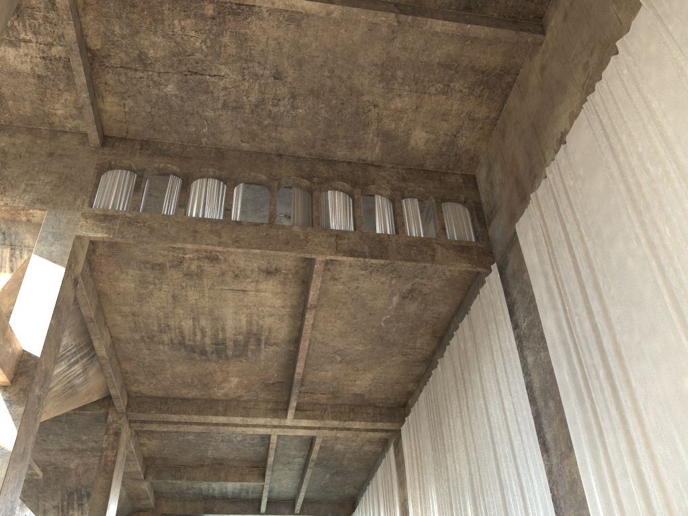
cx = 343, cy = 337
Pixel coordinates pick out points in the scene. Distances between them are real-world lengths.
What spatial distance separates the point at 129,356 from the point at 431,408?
7.82m

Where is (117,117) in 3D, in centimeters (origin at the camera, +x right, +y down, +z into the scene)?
(-453, -440, 1180)

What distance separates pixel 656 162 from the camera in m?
6.91

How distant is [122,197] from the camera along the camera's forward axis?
11.7 meters

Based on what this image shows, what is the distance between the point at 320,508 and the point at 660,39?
21774 mm

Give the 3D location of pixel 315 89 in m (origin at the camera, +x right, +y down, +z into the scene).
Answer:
(-0.55, -4.80, 11.43)

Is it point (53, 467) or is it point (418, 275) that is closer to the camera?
point (418, 275)

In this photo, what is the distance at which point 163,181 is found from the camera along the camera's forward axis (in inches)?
623

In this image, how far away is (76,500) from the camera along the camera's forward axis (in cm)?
2011

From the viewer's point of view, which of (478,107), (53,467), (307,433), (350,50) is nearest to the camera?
(350,50)

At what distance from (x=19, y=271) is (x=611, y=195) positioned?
10.3 metres

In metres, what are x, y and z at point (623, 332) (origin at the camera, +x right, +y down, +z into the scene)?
(3.50, -0.06, 7.38)

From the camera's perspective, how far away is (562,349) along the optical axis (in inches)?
345

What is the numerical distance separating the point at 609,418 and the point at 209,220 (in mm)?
7779

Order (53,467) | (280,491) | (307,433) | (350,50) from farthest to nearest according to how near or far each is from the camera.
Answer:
(280,491) → (53,467) → (307,433) → (350,50)

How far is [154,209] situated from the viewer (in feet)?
54.8

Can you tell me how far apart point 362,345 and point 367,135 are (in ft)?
17.0

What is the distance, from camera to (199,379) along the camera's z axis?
16263 millimetres

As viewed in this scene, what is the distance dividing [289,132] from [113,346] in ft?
22.6

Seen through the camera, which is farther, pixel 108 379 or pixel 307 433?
pixel 307 433

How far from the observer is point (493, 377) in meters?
11.2

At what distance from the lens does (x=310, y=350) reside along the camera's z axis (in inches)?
598

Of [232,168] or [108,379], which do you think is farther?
[108,379]
